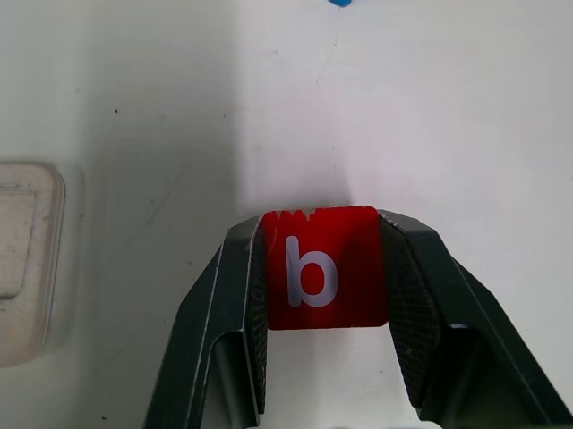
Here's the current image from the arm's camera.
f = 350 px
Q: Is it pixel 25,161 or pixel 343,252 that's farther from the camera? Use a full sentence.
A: Between pixel 25,161 and pixel 343,252, the greater distance from the camera belongs to pixel 25,161.
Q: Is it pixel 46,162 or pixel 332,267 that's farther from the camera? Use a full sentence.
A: Between pixel 46,162 and pixel 332,267, the greater distance from the camera belongs to pixel 46,162.
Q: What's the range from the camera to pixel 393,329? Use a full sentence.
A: The depth of pixel 393,329 is 0.087m.
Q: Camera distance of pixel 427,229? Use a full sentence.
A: From the viewpoint of this photo, pixel 427,229 is 0.078m away.
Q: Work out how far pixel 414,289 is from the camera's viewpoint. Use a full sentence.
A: The estimated depth of pixel 414,289 from the camera is 0.069m.
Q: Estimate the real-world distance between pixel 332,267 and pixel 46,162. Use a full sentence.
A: A string stretched from pixel 332,267 to pixel 46,162 would measure 0.108m.
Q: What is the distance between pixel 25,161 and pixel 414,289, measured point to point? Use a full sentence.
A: The direct distance between pixel 25,161 and pixel 414,289 works out to 0.133m.
